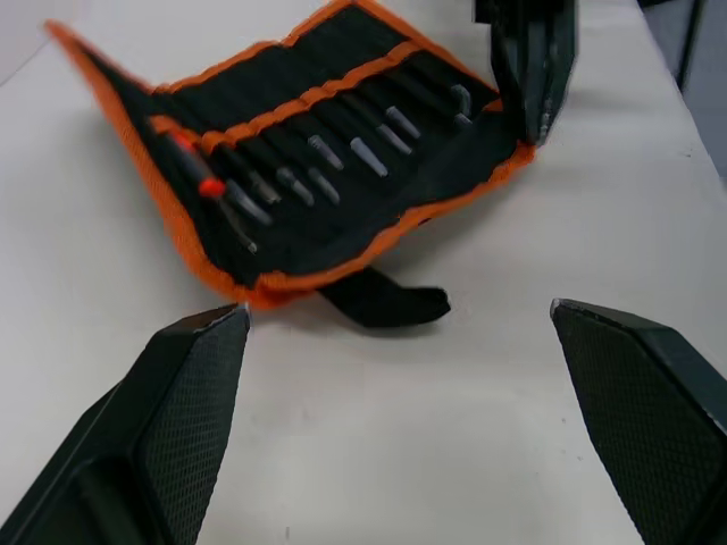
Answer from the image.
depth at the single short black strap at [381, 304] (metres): 0.17
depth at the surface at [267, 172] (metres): 0.21
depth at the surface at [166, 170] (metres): 0.18
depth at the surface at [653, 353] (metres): 0.07
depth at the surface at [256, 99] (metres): 0.24
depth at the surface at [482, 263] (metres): 0.18
